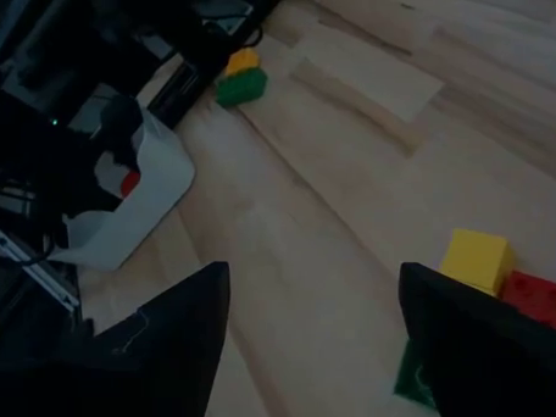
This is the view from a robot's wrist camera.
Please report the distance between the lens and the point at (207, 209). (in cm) about 44.2 cm
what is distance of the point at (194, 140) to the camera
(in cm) about 52.0 cm
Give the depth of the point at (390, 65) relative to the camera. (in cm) about 35.8 cm
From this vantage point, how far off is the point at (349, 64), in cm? about 39.4 cm
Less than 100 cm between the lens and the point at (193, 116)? yes
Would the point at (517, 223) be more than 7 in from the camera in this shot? yes
